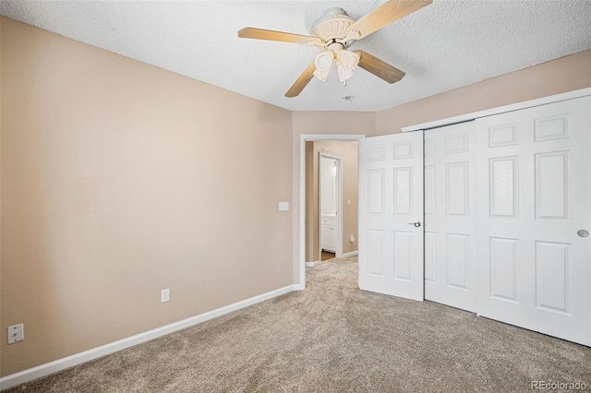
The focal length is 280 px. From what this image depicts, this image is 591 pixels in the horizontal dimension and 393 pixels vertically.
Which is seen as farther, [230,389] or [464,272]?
[464,272]

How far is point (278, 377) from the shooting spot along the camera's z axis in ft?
6.17

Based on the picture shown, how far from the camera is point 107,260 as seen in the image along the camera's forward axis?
2.21 m

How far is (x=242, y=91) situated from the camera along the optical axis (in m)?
3.08

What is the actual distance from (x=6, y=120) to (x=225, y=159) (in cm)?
164

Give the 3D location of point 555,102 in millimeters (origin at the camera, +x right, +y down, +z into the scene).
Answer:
(2221, -801, 2387)

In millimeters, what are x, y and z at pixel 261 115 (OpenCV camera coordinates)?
(-406, -973, 3363)

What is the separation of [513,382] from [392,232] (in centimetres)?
184

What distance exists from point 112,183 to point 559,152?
3.72 meters

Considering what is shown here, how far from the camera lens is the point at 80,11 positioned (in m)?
1.80

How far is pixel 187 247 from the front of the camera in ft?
8.86

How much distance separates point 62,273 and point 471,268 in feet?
12.0

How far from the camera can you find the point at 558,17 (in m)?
1.87

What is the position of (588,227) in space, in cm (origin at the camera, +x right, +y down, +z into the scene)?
(235, 25, 224)

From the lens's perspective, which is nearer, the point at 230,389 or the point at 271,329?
the point at 230,389

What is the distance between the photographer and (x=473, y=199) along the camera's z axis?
2936mm

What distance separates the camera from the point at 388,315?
9.37 feet

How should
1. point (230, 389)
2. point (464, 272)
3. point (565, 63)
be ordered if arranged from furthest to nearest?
point (464, 272) → point (565, 63) → point (230, 389)

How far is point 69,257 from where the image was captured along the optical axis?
2.04 m

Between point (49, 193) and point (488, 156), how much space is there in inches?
148

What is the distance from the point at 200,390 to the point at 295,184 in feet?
8.05

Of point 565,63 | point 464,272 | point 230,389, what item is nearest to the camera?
point 230,389
